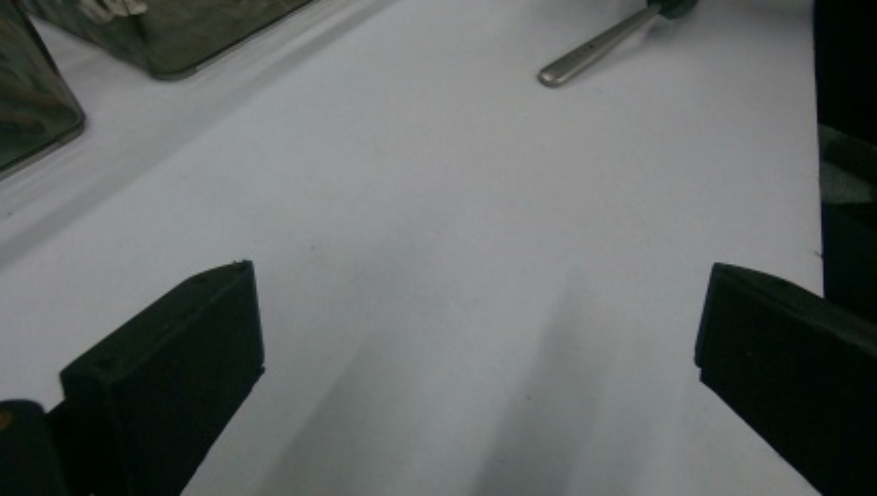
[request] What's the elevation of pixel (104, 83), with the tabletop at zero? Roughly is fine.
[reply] It's 0 centimetres up.
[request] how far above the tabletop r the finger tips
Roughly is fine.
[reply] The tips are 3 centimetres up.
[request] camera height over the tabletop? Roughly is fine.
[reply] It's 13 centimetres up.
